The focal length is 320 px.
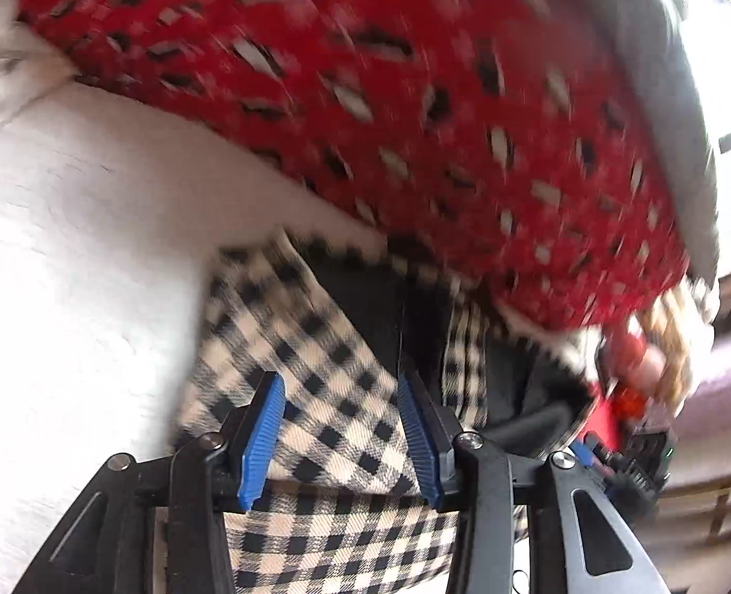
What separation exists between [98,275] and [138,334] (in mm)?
46

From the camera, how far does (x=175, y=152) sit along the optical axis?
195 millimetres

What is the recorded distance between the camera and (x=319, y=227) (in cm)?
25.5

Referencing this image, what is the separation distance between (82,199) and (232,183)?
115 millimetres

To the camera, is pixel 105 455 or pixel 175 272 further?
pixel 175 272

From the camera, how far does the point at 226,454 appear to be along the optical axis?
71 millimetres

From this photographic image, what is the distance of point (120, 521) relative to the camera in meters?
0.04

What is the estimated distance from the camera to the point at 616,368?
2.168 feet

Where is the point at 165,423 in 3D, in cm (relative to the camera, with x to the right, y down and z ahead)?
(-11.4, 7.3, 15.0)

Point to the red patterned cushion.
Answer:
(410, 110)

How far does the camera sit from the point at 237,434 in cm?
8.0

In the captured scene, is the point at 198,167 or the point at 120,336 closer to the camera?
the point at 120,336

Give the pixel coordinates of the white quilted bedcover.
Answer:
[58, 278]

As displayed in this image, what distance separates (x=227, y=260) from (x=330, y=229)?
0.312ft

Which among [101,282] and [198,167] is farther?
[198,167]

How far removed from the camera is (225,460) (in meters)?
0.07

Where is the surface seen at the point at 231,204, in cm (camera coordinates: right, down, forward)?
(-9.6, -6.7, 21.4)

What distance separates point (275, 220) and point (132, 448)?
7.37 inches

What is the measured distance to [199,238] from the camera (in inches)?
7.60
